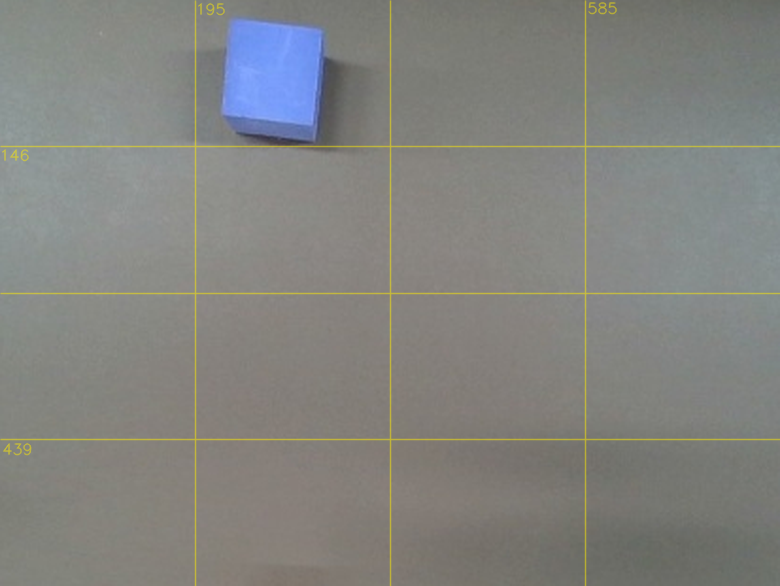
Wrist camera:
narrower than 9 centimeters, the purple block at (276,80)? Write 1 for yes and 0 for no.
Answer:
1
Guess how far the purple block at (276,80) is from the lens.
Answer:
46.3 centimeters
